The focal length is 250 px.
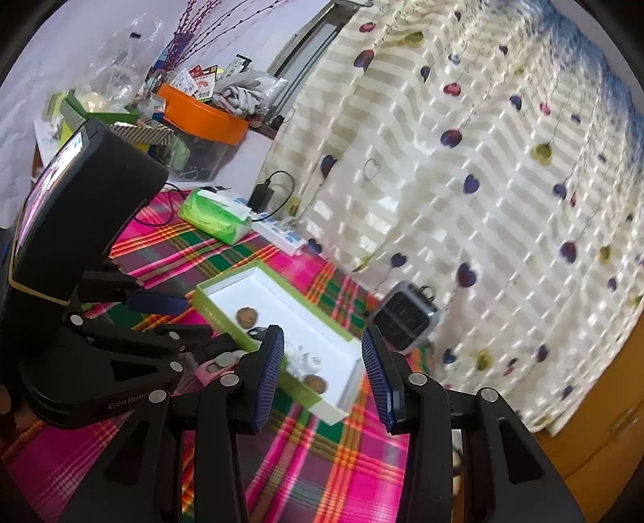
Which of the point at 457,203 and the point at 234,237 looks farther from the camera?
the point at 457,203

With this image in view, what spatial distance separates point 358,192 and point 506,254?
41.5cm

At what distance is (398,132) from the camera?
19.85 inches

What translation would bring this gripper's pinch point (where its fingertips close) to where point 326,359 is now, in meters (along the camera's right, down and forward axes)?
(0.008, 0.100, 0.233)

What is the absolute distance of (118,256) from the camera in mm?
264

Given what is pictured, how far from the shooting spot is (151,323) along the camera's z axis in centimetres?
23.4

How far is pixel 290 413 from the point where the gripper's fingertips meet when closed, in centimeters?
18.3

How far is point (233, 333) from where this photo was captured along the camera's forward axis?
10.82 inches

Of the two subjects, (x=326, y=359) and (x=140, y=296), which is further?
(x=326, y=359)

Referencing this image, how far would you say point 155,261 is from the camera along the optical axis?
0.307 meters

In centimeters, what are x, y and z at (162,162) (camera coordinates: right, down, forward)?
(-41.7, -28.4, 51.2)

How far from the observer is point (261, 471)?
0.574 ft

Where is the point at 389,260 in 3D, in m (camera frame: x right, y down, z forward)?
(0.174, -0.023, 0.613)

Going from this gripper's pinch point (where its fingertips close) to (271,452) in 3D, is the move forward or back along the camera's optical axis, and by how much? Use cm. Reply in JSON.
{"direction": "forward", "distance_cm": 7.0}

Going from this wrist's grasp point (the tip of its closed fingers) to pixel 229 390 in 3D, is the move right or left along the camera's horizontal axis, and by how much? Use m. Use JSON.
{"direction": "left", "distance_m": 0.031}

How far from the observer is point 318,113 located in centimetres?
52.5

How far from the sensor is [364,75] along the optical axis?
46.2cm

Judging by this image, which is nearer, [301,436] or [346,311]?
[301,436]

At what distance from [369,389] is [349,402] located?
0.091m

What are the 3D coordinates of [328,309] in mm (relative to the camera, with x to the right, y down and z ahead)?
(16, 79, 487)

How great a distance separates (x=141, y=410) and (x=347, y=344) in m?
0.361

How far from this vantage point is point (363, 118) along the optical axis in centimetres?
50.0

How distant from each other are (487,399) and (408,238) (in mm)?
549

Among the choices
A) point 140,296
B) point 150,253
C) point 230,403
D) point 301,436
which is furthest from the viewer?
point 150,253

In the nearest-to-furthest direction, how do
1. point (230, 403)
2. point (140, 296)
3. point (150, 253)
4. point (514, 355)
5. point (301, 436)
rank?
point (230, 403), point (140, 296), point (301, 436), point (150, 253), point (514, 355)

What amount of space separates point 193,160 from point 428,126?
2.025 ft

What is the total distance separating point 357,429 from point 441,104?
71.7 centimetres
